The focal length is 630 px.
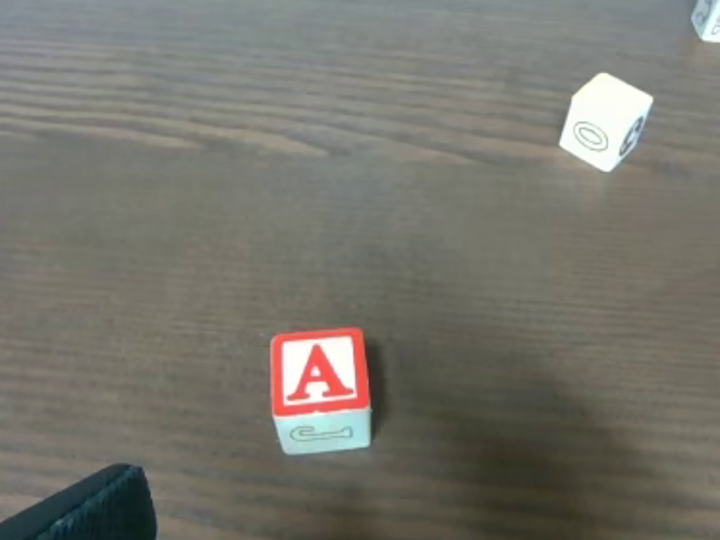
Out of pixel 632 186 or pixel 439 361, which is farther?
pixel 632 186

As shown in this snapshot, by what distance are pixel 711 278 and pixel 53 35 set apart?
0.366 m

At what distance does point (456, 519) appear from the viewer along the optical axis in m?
0.199

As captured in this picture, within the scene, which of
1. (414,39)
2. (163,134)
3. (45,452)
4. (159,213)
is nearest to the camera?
(45,452)

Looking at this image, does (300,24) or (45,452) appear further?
(300,24)

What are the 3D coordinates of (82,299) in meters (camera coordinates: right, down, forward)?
(-0.106, 0.012, 0.257)

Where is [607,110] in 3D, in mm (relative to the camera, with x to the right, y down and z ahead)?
(115, -74, 280)

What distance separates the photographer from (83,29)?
1.223 ft

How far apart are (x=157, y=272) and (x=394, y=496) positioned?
132mm

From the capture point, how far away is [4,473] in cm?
21.5

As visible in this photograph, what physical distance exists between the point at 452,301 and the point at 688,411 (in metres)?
0.099

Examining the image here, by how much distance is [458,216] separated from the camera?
0.281m

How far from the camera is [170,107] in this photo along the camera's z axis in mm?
330

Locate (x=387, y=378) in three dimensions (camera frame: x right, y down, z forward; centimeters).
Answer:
(1.1, 4.0, 23.1)

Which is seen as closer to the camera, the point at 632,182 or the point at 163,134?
the point at 632,182

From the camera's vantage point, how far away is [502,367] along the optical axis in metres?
0.233

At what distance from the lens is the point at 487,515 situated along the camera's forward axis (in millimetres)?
199

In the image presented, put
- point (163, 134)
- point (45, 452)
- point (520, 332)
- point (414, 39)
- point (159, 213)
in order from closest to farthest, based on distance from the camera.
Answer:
1. point (45, 452)
2. point (520, 332)
3. point (159, 213)
4. point (163, 134)
5. point (414, 39)

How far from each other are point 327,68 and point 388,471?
22.9cm

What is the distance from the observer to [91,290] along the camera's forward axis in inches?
10.24

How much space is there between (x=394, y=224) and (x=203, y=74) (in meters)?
0.147

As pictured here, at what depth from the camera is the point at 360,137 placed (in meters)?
0.315

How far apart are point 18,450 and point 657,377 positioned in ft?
0.744
